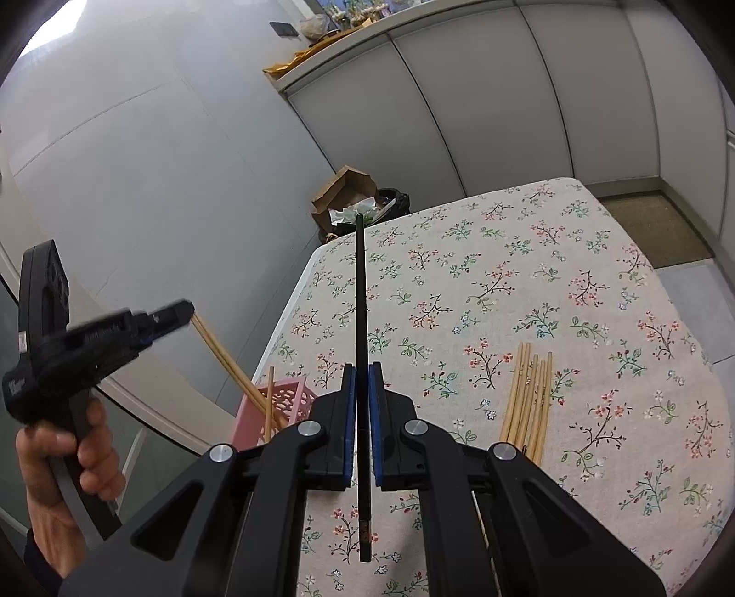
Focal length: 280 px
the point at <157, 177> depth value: 0.41 m.
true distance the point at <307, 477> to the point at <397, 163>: 0.94 m.
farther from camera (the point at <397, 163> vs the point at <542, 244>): The point at <397, 163>.
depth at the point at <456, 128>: 0.70 m.
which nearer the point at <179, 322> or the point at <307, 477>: The point at <307, 477>.
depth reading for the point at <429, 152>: 0.79 m.
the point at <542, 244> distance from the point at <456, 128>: 0.59 m.
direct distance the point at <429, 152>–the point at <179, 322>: 0.85 m.
